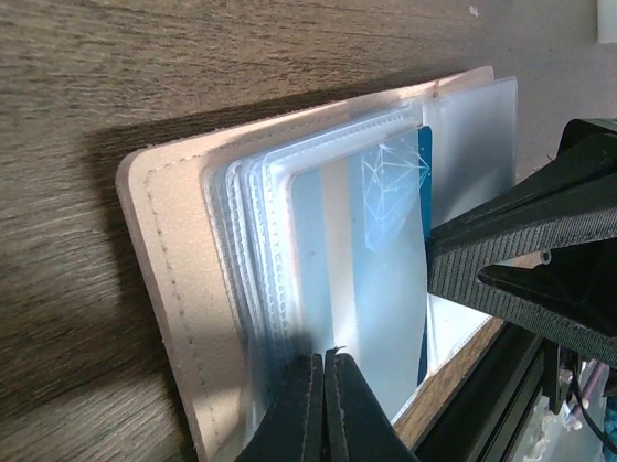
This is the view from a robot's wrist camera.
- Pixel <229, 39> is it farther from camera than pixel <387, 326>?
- No
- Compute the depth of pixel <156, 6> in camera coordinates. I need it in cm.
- That's 7.1 cm.
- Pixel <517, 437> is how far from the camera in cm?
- I'd estimate 27.4 cm.
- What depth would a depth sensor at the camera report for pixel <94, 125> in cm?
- Looks like 6.6 cm.
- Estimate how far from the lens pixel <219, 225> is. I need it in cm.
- The depth is 7.6 cm.
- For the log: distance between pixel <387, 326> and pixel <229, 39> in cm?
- Just about 8.0 cm.
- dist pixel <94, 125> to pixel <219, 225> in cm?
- Around 2.5 cm.
